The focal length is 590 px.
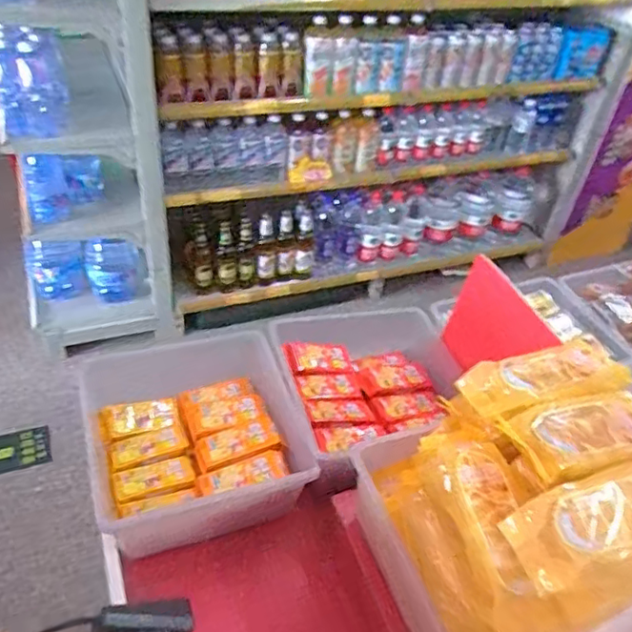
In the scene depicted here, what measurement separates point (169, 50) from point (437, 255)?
1285 millimetres

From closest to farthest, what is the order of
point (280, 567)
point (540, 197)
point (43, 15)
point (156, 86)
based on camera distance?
point (280, 567), point (43, 15), point (156, 86), point (540, 197)

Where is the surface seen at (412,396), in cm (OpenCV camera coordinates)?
(16.5, 13.7, 101.2)

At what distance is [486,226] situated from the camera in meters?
2.426

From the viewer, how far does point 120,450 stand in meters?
0.908

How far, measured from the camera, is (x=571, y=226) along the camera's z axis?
8.683ft

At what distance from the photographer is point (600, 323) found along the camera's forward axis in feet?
3.708

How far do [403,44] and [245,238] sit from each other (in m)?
0.792

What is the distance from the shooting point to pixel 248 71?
1672 mm

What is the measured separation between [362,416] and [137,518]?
1.258ft

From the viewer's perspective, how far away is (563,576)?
20.99 inches

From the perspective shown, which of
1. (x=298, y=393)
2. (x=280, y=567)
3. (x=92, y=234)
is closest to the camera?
(x=280, y=567)

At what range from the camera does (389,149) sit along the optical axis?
2030 mm

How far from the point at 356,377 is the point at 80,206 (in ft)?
4.094

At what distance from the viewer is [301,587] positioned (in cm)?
82.2

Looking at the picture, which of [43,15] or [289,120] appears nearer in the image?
[43,15]

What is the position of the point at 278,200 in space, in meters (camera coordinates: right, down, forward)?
(-0.126, -0.389, 2.011)

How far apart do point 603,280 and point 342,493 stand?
76.5 cm

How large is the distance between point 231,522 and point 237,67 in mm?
1282

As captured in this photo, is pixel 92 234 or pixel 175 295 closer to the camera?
pixel 92 234

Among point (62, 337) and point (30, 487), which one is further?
point (62, 337)

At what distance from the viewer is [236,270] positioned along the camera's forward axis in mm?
2119

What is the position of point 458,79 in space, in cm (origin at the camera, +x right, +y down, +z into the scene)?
(45.0, -74.8, 189.1)
